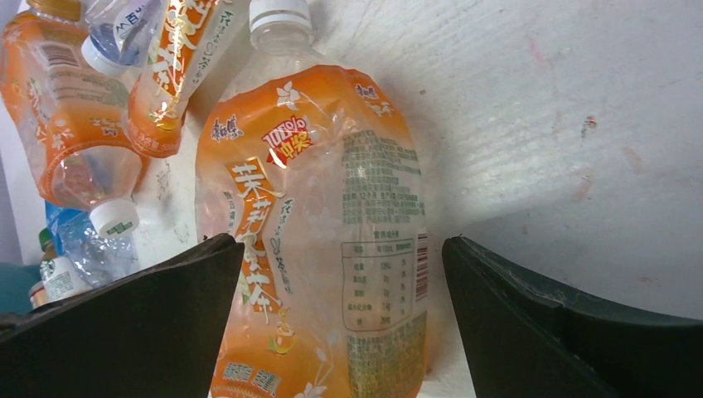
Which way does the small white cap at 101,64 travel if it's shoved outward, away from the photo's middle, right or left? Left.
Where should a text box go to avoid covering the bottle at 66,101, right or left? Right.
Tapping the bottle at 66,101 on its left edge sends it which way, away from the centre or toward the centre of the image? Toward the centre.
